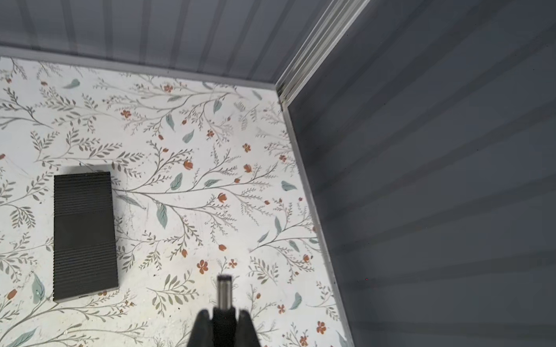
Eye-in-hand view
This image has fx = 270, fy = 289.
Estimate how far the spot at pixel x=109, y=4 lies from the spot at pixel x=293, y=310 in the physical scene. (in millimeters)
The spot at pixel x=293, y=310 and the spot at pixel x=109, y=4 are 509 millimeters apart.

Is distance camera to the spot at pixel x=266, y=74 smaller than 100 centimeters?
Yes.

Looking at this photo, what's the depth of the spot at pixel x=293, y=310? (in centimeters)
The spot at pixel x=293, y=310 appears at a camera distance of 40.3 centimeters.

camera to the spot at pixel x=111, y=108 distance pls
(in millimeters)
The camera is separated from the spot at pixel x=111, y=108 by 382 millimeters.

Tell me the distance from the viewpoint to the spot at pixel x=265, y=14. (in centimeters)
The distance between the lens and the spot at pixel x=265, y=14 is 45.9 centimeters.

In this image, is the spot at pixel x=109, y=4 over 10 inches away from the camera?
Yes.

